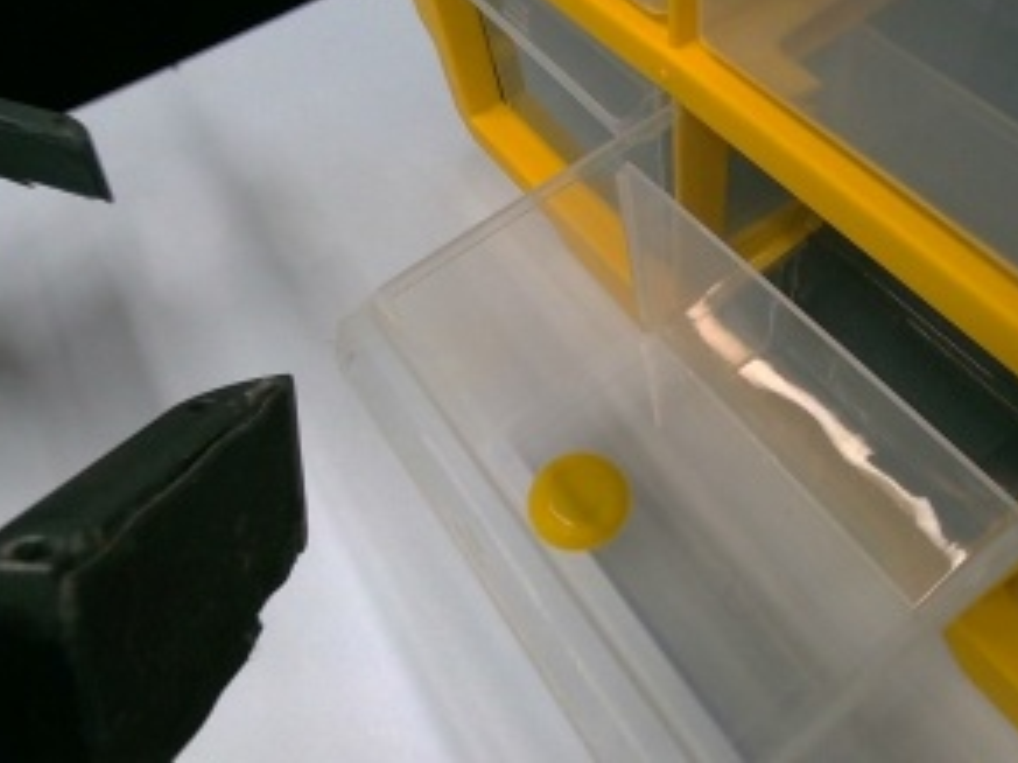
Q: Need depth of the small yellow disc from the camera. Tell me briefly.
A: The camera is 21.3 cm from the small yellow disc.
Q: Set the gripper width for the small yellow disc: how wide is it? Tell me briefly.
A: My estimate is 2.7 cm.
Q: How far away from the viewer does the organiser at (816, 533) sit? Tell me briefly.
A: Its depth is about 22.7 cm.
